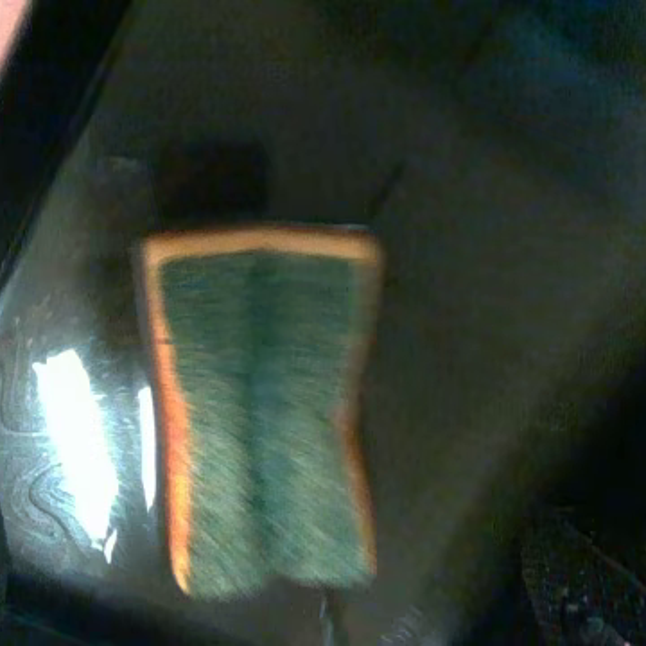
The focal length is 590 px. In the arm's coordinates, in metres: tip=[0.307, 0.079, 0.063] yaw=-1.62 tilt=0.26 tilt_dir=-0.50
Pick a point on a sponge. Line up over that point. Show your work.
Sponge: at (262, 413)
Going straight down, the gripper lands at: (240, 424)
Gap right in the image ~ 0.006 m
Gap up in the image ~ 0.003 m
Image right, in the arm's axes = (cos(yaw), sin(yaw)) = (cos(-1.62), sin(-1.62)) = (-0.049, -0.999)
Image up, in the arm's axes = (-sin(yaw), cos(yaw)) = (0.999, -0.049)
Move = gap right * image right + gap up * image up = 0.006 * (-0.049, -0.999) + 0.003 * (0.999, -0.049) = (0.003, -0.006) m
Target = tip + move = (0.307, 0.079) + (0.003, -0.006) = (0.310, 0.073) m
Distance to move = sqrt(0.003**2 + (-0.006)**2) = 0.007 m
Lined up already (within 0.02 m)? 0.007 < 0.02, so yes
